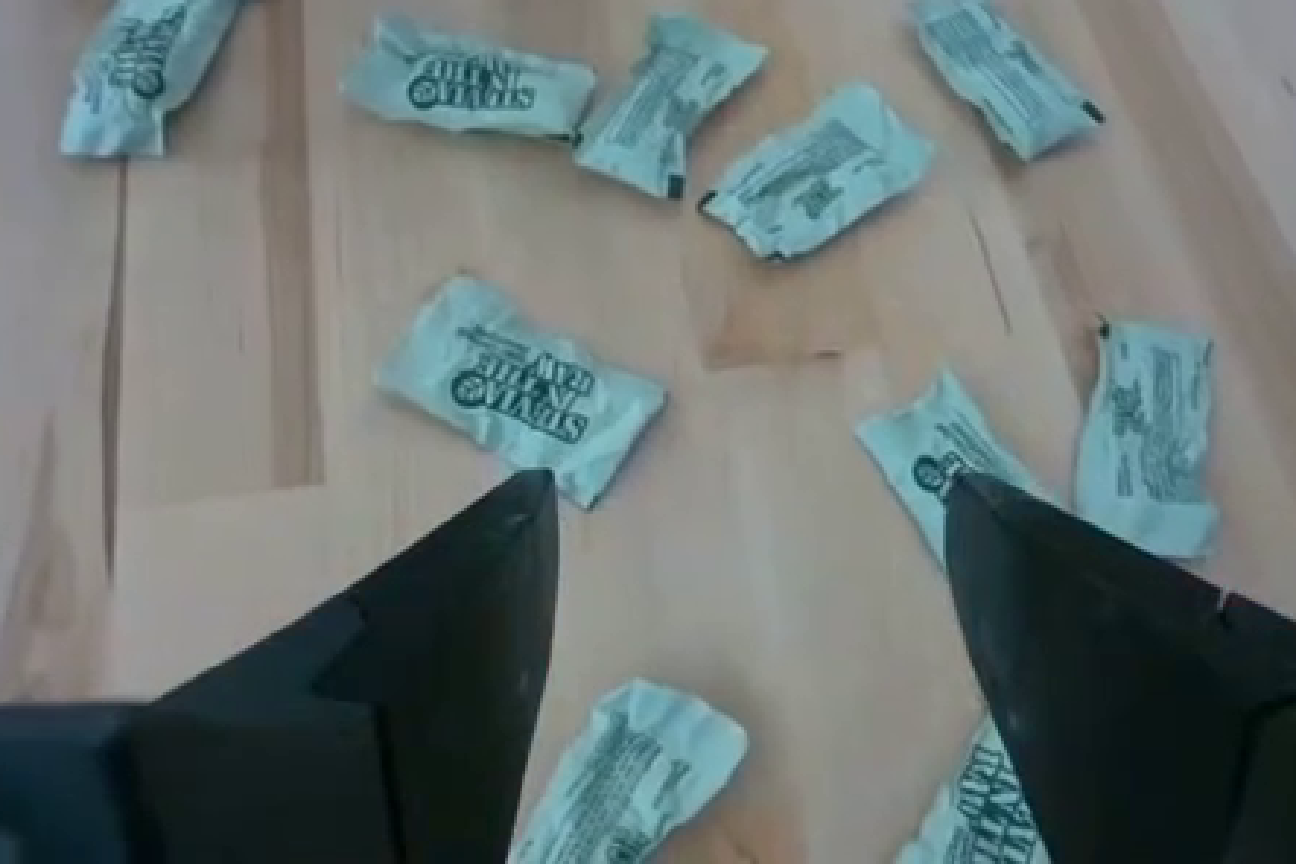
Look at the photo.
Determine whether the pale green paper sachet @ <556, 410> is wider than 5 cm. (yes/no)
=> No.
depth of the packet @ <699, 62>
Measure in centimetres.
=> 25.2 cm.
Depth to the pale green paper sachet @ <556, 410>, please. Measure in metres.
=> 0.213 m.
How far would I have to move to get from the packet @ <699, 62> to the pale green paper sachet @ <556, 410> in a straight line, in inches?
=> 4.1 in.
